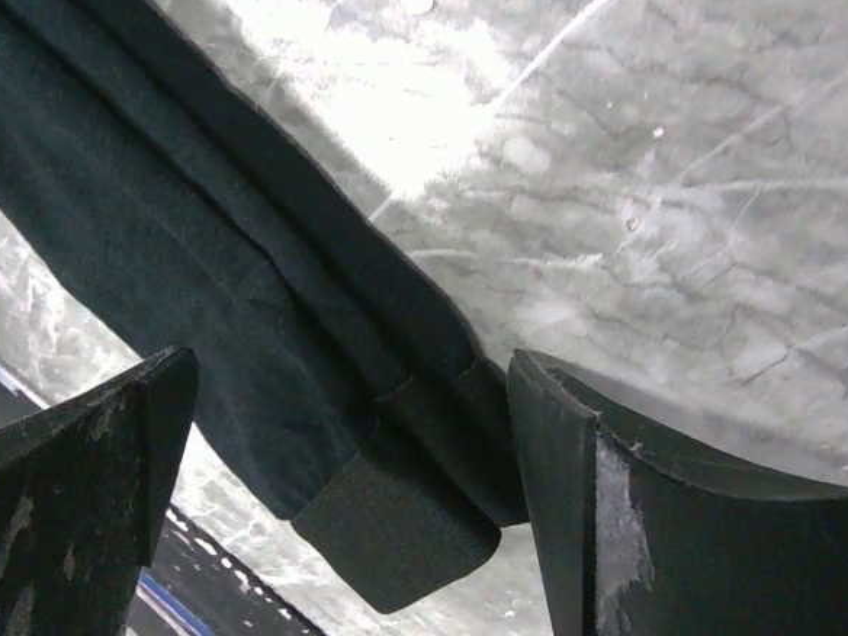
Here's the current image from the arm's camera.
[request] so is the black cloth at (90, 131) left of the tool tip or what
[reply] yes
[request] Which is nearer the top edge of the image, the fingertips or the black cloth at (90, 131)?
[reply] the black cloth at (90, 131)
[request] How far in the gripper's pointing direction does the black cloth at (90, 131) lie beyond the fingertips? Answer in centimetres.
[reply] 6.5 cm
